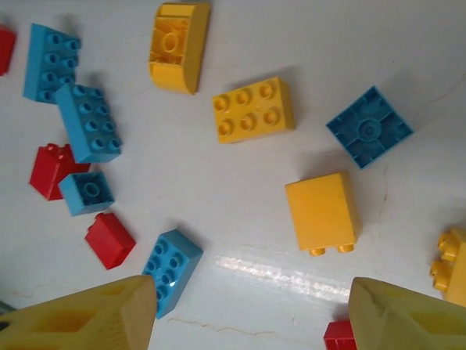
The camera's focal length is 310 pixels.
> Looking at the red sloped brick located at (108,240), would the red edge brick located at (342,343) have to come closer to the camera or go farther from it to end up there?
farther
> Which direction on screen, down or up, brings the red sloped brick located at (108,240) to the long blue brick located at (88,121)?
up
> Look at the red sloped brick located at (108,240). Is the blue square brick located at (369,125) closer to the camera than that, or farther?
closer
> Which way, left or right, should the red sloped brick located at (108,240) be dragged across the image to reach the red edge brick located at (342,343)?
right
> Tell me if the blue square brick located at (369,125) is on the left or right side of the fingertips as seen in the image.
right
> Answer left or right: which side of the long blue brick located at (88,121) is the hand on in the photo?
right
> The yellow six-stud brick located at (254,110) doesn't move. Which way, right or left, does the red sloped brick located at (108,240) need to travel in the image to reach it?
right
